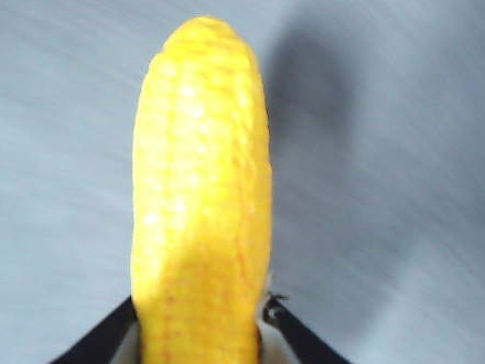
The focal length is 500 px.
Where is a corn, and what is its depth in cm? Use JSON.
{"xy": [201, 246], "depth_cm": 10.7}
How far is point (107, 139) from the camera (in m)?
0.195
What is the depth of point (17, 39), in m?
0.197
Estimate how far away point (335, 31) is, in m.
0.172
